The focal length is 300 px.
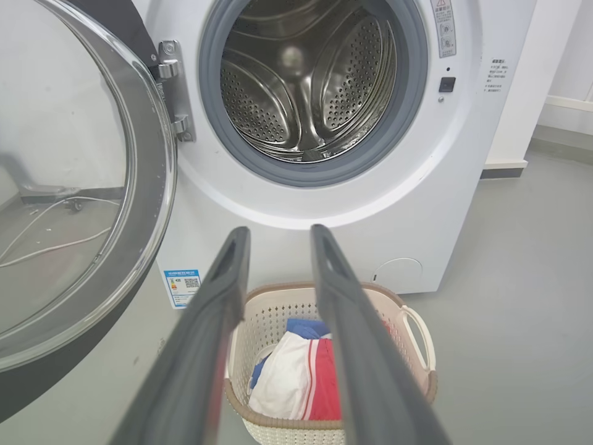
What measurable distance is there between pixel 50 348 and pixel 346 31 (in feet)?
2.66

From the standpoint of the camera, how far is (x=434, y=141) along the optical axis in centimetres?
50.9

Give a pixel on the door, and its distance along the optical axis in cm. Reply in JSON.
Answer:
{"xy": [140, 204], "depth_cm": 35.1}

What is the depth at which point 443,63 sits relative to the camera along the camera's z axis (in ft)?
1.45

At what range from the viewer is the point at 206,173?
509 mm

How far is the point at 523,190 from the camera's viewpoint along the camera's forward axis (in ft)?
3.76

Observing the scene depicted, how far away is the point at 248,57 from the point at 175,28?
371 mm

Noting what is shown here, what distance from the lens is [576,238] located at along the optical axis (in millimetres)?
903

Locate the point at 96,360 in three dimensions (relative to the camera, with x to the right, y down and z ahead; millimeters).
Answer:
(-405, 278, 603)

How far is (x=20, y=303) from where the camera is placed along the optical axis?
0.26m

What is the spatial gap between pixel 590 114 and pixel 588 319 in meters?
1.33

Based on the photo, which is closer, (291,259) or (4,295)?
(4,295)

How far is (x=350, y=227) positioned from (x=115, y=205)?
0.39 m

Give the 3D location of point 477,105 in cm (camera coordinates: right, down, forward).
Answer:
(28.1, -18.1, 46.1)

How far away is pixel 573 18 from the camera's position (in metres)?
0.92

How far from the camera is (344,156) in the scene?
53.6 centimetres

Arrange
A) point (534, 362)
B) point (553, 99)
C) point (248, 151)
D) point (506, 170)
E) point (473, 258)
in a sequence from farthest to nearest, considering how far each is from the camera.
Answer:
point (553, 99), point (506, 170), point (473, 258), point (534, 362), point (248, 151)

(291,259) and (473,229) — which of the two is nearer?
(291,259)
